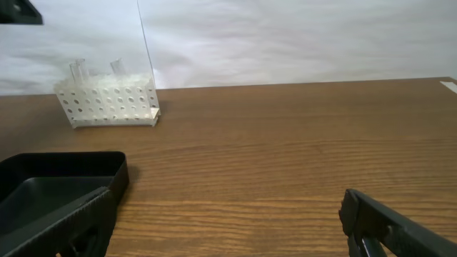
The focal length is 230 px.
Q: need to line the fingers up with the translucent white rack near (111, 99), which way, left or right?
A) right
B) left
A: B
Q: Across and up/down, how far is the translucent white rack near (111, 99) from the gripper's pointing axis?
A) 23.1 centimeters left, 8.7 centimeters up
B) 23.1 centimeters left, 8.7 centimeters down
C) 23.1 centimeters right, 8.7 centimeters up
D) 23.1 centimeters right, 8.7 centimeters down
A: B
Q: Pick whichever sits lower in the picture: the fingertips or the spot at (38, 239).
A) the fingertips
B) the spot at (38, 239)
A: B
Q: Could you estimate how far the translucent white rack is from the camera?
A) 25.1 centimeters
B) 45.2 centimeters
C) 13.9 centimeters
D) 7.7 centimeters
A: B
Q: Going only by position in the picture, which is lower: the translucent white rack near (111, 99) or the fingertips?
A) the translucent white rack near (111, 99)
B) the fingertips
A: B
